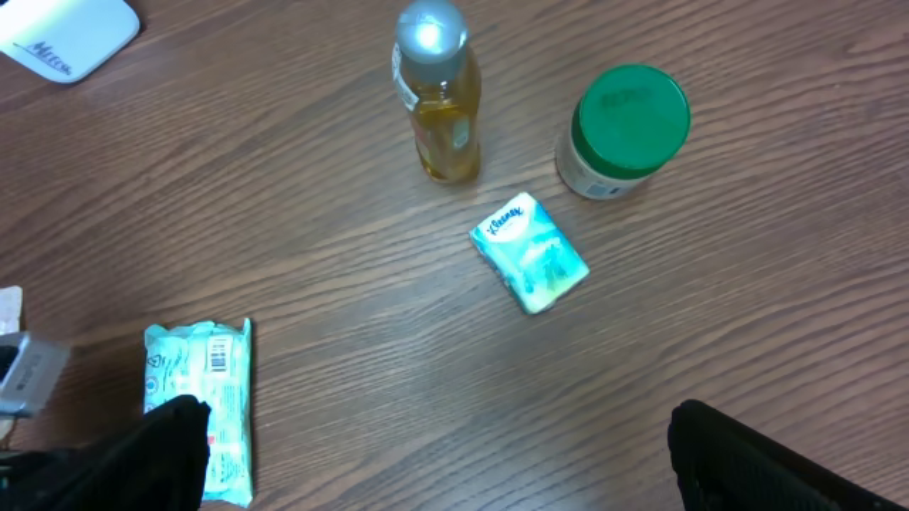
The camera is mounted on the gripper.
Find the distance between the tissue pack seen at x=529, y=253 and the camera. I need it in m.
The depth is 0.320 m.
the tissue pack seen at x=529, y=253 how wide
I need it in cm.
Roughly 7.3 cm.
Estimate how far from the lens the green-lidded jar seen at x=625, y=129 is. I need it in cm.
It's 27.0 cm away.
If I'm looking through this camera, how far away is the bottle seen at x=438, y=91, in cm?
Its depth is about 22.3 cm.
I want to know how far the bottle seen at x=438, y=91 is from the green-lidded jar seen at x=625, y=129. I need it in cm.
Close to 11.9 cm.
